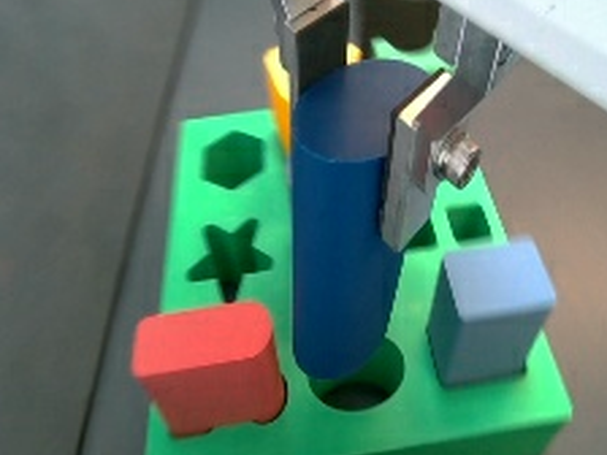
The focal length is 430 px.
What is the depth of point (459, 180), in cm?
11.6
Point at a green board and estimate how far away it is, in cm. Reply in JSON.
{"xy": [535, 415], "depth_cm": 22.7}
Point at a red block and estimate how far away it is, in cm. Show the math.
Position in the image: (210, 366)
Endpoints: (139, 382), (277, 355)
Size in pixels = √((277 − 139)² + (382 − 355)²) = 141 px
True size ≈ 6.3 cm
Depth = focal length × true size / size in pixels = 430 × 6.3 / 141 = 19.2 cm
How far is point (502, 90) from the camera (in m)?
0.452
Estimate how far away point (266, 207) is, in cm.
30.6
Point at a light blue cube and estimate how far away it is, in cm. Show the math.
Position in the image: (497, 315)
Endpoints: (428, 324), (553, 300)
Size in pixels = √((553 − 428)² + (324 − 300)²) = 127 px
True size ≈ 6.4 cm
Depth = focal length × true size / size in pixels = 430 × 6.4 / 127 = 21.7 cm
